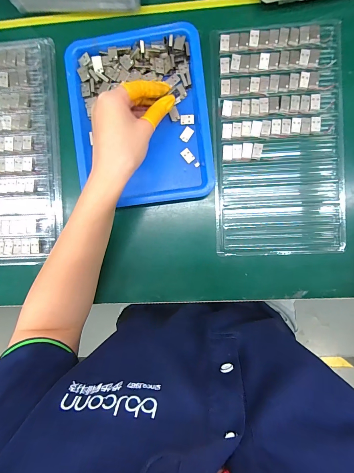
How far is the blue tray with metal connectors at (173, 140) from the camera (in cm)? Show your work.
Edge pixels: (128, 31), (149, 204)
Physical size ≈ 22.5 cm
Apparent size = √((149 - 128)² + (204 - 31)²) = 174 px
Focal length ≈ 260 px
Depth = focal length × physical size / apparent size = 260 × 22.5 / 174 = 33.6 cm
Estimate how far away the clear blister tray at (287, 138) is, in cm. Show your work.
Edge pixels: (274, 26), (282, 255)
Physical size ≈ 29.5 cm
Apparent size = √((282 - 274)² + (255 - 26)²) = 229 px
Depth = focal length × physical size / apparent size = 260 × 29.5 / 229 = 33.5 cm
